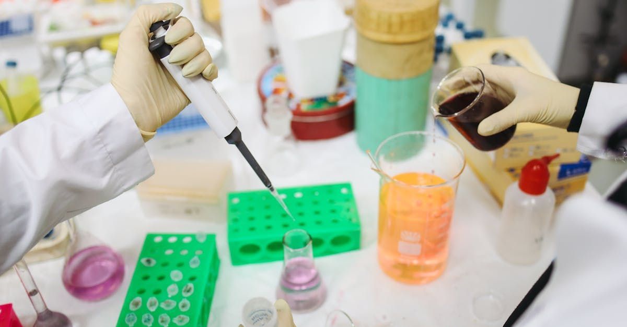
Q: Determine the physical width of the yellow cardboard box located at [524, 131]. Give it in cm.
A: 17
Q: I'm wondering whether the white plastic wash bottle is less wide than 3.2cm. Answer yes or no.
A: No.
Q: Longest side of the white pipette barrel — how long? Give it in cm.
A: 24
